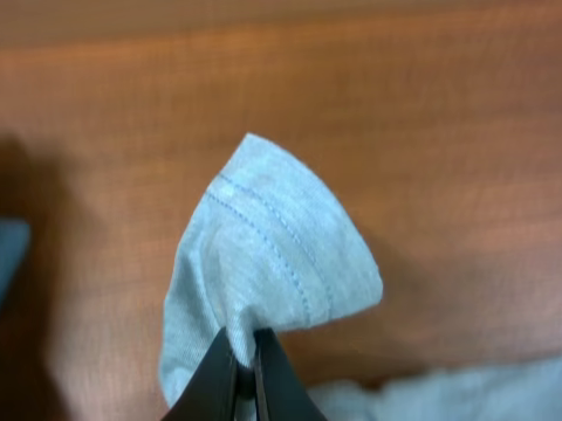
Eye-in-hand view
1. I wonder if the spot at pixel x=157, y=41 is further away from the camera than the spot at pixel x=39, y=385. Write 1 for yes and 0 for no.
1
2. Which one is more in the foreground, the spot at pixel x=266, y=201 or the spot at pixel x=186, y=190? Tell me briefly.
I'd say the spot at pixel x=266, y=201.
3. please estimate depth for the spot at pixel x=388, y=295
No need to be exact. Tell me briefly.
It's roughly 21 cm from the lens.
